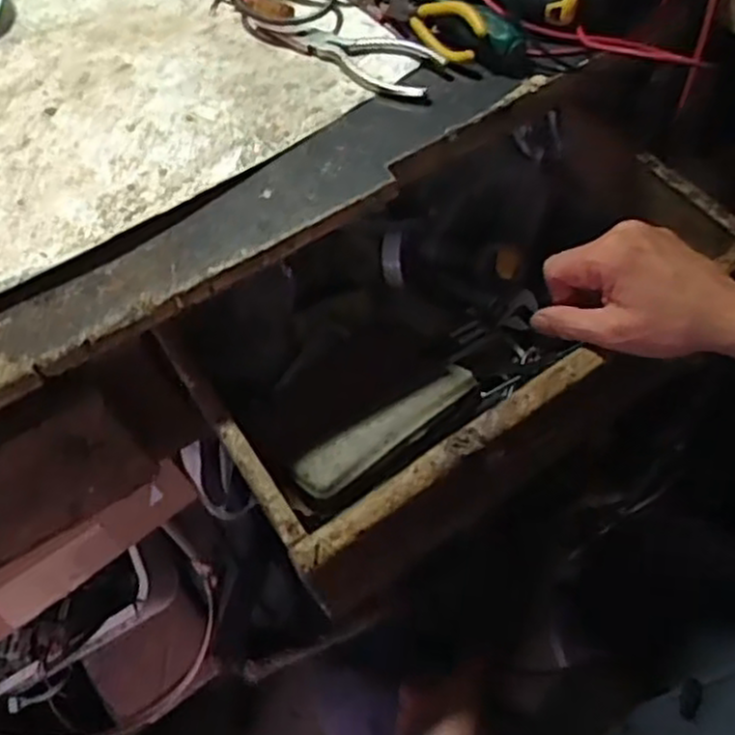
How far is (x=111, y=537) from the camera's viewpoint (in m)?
0.840

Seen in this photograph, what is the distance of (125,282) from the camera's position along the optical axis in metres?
0.475

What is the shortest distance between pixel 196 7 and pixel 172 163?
176mm

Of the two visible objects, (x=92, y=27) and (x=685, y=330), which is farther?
(x=92, y=27)

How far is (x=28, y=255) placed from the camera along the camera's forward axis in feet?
1.605

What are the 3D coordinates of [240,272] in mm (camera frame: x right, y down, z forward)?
(-78, -59, 481)

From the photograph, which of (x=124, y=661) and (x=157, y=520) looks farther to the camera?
(x=124, y=661)

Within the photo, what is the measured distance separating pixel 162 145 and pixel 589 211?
0.359 m

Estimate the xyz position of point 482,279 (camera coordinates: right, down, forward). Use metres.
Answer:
(0.098, -0.075, 0.657)

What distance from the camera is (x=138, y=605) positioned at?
880 mm

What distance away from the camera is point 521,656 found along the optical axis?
3.534 feet

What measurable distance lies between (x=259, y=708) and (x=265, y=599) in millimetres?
275

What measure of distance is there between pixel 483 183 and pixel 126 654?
71.3 centimetres

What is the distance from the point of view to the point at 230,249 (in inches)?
18.86

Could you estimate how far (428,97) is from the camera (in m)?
0.542

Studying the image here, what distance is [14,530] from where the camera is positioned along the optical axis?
57.9 centimetres

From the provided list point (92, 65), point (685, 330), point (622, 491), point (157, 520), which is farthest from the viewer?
point (622, 491)

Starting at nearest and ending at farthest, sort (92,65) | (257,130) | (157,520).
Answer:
(257,130) → (92,65) → (157,520)

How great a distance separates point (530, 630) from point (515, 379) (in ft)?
2.005

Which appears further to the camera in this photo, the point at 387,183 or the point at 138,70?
the point at 138,70

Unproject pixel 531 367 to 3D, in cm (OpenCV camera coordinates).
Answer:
(12.9, 0.0, 60.7)

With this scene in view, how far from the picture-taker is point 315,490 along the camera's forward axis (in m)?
0.532

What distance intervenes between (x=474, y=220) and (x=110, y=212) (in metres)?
0.298
